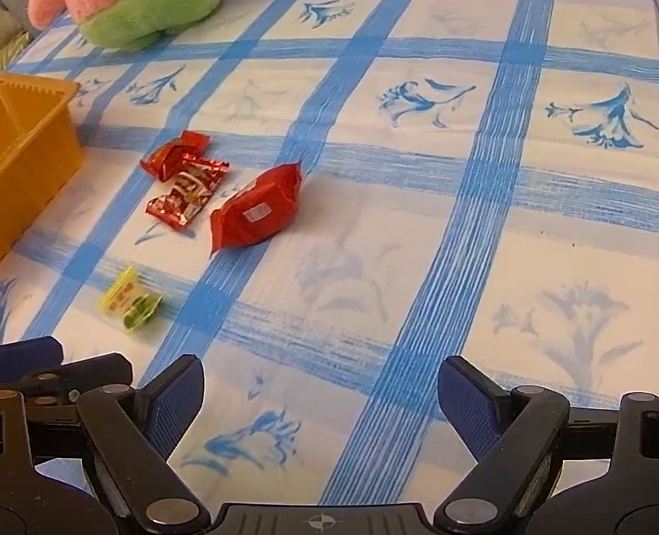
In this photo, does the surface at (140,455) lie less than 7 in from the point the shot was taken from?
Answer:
Yes
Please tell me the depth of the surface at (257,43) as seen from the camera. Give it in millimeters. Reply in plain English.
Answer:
The distance between the lens and the surface at (257,43) is 397 mm.
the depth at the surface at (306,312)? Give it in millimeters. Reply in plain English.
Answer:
Seen from the camera, the surface at (306,312) lies at a depth of 243 mm.
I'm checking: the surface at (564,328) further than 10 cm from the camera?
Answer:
Yes
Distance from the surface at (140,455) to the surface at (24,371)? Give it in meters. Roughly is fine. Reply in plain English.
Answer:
The Euclidean distance from the surface at (24,371) to the surface at (140,455) measures 0.18 m.
